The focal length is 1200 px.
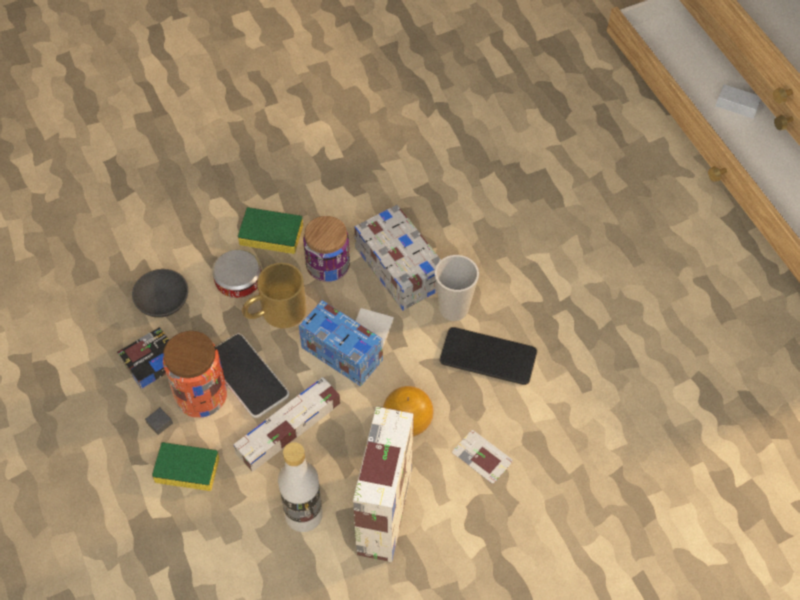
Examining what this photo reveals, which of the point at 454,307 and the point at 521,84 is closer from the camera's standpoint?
the point at 454,307

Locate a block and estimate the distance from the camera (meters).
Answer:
(158, 421), 1.961 meters

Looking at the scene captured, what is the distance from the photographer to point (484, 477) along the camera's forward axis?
1.93m

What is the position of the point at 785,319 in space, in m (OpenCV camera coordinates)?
(0.674, 0.034, 2.094)

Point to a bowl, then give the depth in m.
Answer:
(160, 293), 2.110 m

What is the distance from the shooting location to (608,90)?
2376 millimetres

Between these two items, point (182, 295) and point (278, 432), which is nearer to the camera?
point (278, 432)

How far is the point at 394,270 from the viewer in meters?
2.06

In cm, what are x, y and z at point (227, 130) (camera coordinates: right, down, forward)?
(-33.3, -32.8, 231.5)

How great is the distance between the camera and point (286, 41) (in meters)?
2.44

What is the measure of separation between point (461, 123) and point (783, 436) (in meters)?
0.84

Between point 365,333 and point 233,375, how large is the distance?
0.24 m

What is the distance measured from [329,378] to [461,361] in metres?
0.23

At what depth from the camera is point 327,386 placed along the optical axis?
1.98 metres

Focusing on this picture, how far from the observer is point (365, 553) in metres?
1.84

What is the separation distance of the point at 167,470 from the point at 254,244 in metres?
0.46

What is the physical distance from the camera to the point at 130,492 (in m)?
1.91

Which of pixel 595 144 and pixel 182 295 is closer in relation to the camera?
pixel 182 295

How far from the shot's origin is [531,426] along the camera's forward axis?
1981mm
